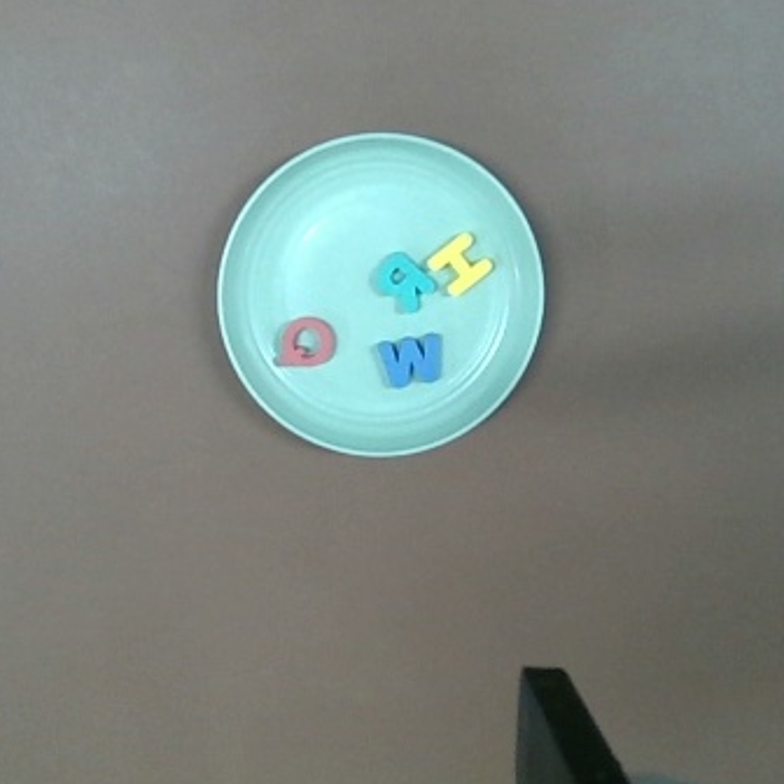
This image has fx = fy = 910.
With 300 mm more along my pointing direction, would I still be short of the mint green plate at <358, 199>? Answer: Yes.
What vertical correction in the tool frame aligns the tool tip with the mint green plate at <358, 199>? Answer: 133 mm up.
